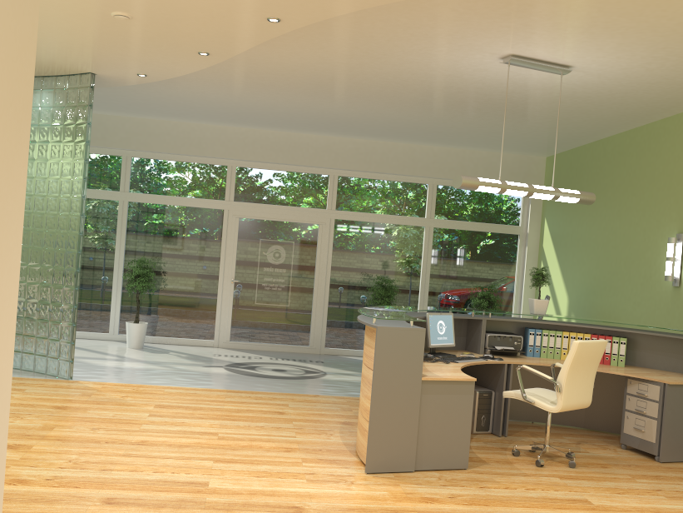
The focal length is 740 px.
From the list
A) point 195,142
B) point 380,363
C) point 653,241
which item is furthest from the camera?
point 195,142

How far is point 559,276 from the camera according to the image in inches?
447

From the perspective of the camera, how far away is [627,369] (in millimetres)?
7073

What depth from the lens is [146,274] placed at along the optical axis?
10.9 m

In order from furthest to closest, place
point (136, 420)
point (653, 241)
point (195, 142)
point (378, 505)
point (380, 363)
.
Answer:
1. point (195, 142)
2. point (653, 241)
3. point (136, 420)
4. point (380, 363)
5. point (378, 505)

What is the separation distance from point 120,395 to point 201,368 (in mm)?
2178

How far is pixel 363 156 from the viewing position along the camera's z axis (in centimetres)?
1190

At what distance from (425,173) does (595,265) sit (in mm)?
3161

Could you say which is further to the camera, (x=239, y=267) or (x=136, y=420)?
(x=239, y=267)

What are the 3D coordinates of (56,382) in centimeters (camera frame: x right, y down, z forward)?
(-304, 134, 779)

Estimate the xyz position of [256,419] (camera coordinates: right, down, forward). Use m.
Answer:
(-0.79, 1.51, 6.82)

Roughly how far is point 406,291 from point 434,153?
7.53 ft

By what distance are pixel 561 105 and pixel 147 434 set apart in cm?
578

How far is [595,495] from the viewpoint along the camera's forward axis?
5.28m

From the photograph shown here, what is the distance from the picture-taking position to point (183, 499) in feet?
14.7

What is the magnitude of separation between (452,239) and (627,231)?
131 inches

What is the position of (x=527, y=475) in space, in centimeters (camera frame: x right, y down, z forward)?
(142, 168, 564)

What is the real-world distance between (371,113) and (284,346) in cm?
414

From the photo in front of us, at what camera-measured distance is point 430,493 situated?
5.00m

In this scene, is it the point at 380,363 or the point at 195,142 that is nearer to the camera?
the point at 380,363

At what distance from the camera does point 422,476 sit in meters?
5.38

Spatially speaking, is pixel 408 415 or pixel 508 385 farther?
pixel 508 385

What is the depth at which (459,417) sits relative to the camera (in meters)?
5.63
